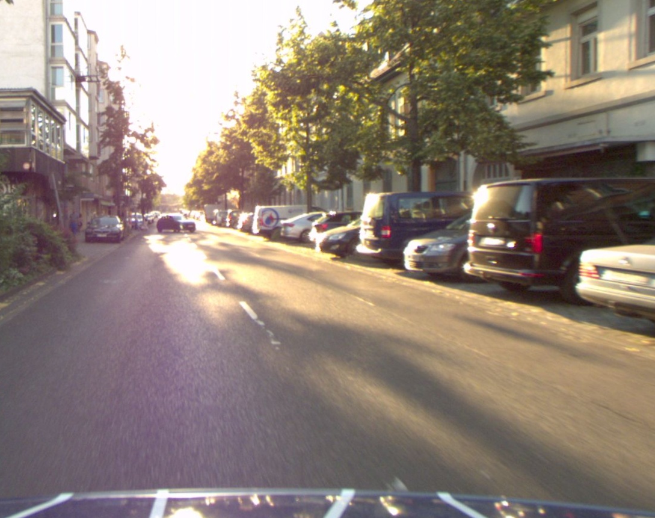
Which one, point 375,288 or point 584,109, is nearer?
point 375,288

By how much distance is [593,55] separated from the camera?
18721 millimetres

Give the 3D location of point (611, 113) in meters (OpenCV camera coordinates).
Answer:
(7.31, -4.12, 17.90)

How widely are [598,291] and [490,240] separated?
2738 millimetres

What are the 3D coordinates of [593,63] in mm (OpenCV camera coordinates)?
(7284, -5820, 18748)

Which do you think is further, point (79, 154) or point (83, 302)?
point (79, 154)

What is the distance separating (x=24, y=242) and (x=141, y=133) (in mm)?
26452

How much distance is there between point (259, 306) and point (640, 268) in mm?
5030

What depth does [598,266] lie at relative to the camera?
25.2 feet

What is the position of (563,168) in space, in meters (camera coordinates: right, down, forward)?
(6.71, -2.90, 19.65)

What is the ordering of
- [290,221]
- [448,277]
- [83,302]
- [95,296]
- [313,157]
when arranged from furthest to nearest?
[313,157]
[290,221]
[448,277]
[95,296]
[83,302]

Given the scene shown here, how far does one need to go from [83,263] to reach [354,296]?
9613mm

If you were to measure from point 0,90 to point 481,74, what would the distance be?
1937 centimetres

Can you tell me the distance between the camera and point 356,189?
3777 cm

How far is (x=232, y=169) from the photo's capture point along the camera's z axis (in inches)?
2210

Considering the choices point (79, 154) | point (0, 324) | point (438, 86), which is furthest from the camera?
point (79, 154)

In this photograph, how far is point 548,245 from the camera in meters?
9.40

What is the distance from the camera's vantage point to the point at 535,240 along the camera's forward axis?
9.41m

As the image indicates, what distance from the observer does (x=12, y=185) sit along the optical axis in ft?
77.1

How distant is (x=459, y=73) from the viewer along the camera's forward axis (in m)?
17.5

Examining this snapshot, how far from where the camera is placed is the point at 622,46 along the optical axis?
17432 millimetres

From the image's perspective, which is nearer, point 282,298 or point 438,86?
point 282,298

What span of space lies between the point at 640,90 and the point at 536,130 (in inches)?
157
